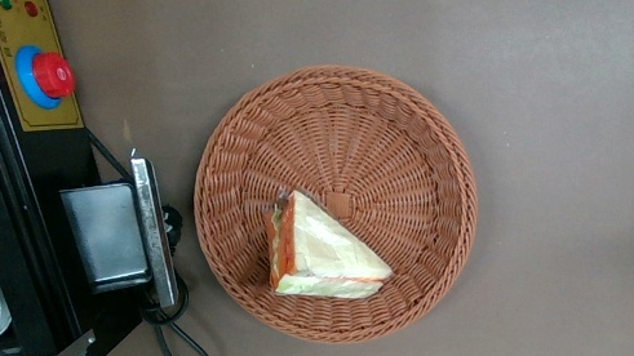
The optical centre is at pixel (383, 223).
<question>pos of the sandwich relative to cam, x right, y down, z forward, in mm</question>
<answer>(-59, 27, 488)</answer>
